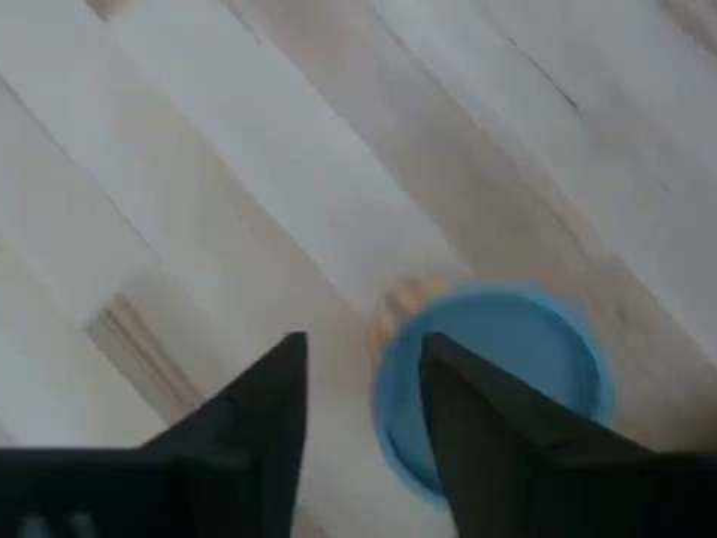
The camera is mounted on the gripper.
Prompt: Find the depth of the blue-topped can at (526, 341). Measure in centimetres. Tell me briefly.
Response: The blue-topped can at (526, 341) sits 18.6 cm from the camera.

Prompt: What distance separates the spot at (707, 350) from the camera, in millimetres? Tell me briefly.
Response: Along the camera's viewing axis, the spot at (707, 350) is 194 mm out.

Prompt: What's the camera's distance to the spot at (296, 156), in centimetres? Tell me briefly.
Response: Seen from the camera, the spot at (296, 156) lies at a depth of 18.7 cm.

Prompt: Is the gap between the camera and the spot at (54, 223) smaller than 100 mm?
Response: no

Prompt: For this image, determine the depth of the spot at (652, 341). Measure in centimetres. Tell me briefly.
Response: The spot at (652, 341) lies at roughly 19.3 cm from the camera.

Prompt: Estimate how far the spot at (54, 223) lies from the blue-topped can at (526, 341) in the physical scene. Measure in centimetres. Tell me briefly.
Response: The estimated distance from the spot at (54, 223) to the blue-topped can at (526, 341) is 19.1 cm.

